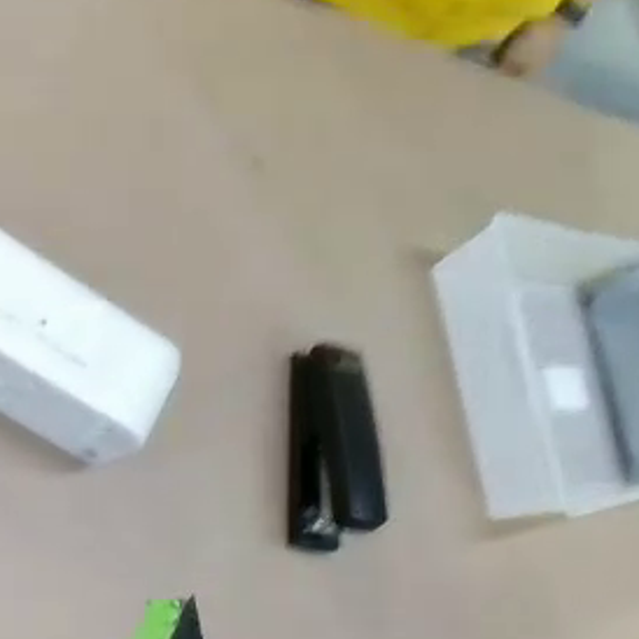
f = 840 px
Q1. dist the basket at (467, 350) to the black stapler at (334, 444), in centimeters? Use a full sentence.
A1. A string stretched from the basket at (467, 350) to the black stapler at (334, 444) would measure 17.0 centimeters.

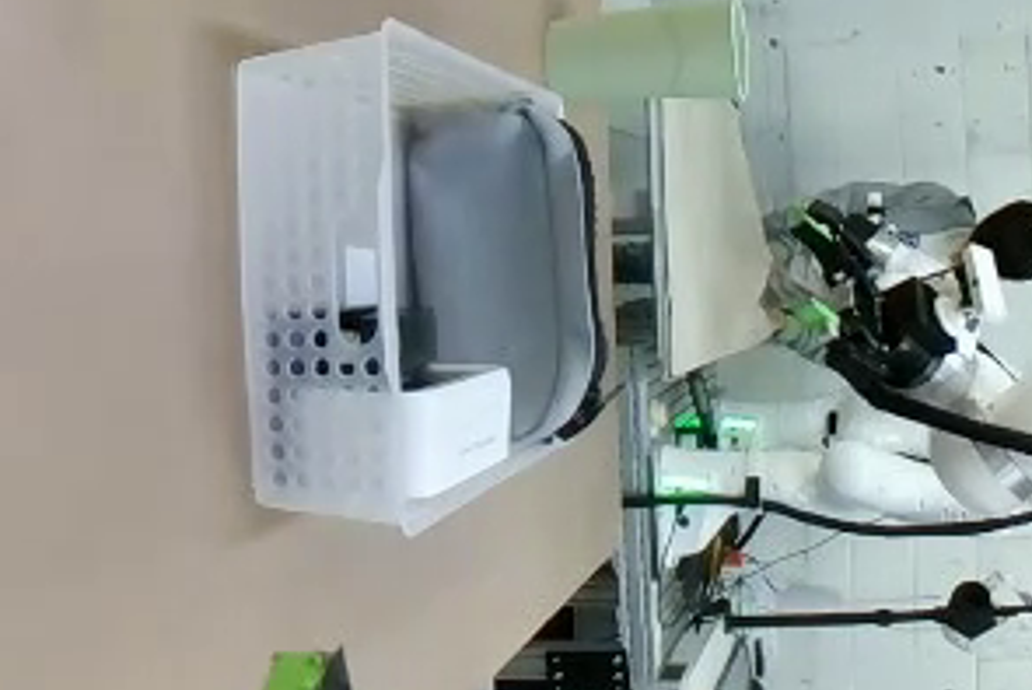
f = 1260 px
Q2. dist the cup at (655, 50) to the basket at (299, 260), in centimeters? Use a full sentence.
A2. A string stretched from the cup at (655, 50) to the basket at (299, 260) would measure 53.0 centimeters.

